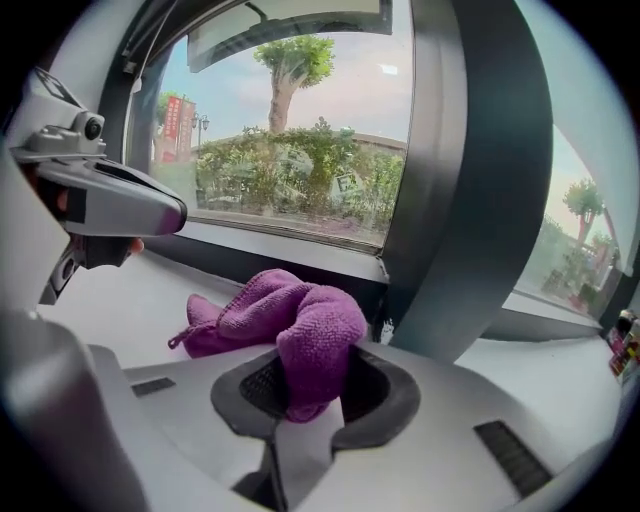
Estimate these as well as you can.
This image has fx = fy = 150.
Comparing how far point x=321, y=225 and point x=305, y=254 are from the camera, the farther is point x=321, y=225.
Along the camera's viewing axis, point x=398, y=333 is 3.5 inches out.
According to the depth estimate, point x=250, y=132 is 7.4 inches from the camera.
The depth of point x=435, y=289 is 2.8 inches.
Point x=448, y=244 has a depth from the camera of 2.4 inches.
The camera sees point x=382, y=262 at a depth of 6.5 inches.
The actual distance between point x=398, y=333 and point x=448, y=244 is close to 2.5 inches.
